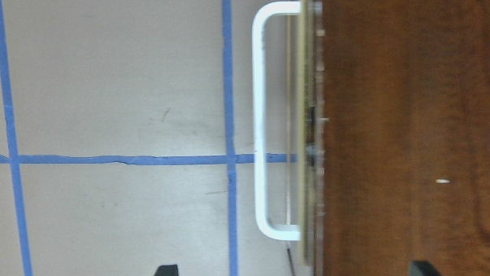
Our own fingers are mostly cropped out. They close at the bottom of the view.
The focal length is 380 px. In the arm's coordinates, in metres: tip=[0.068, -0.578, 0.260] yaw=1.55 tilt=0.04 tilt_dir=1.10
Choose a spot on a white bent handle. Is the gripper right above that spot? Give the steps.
White bent handle: pixel (279, 231)
Spot straight below the gripper: (266, 155)
Gap right in the image ≈ 0.004 m
Gap up in the image ≈ -0.038 m
Image right, in the arm's axes = (cos(yaw), sin(yaw)) = (cos(1.55), sin(1.55)) = (0.021, 1.000)
Image up, in the arm's axes = (-sin(yaw), cos(yaw)) = (-1.000, 0.021)
Move = gap right · image right + gap up · image up = 0.004 · (0.021, 1.000) + (-0.038) · (-1.000, 0.021) = (0.038, 0.003) m
Goal = tip + move = (0.068, -0.578) + (0.038, 0.003) = (0.106, -0.575) m
Length of the move = √(0.038² + 0.003²) = 0.038 m
Lined up (within 0.02 m)? 0.038 ≥ 0.02, so no
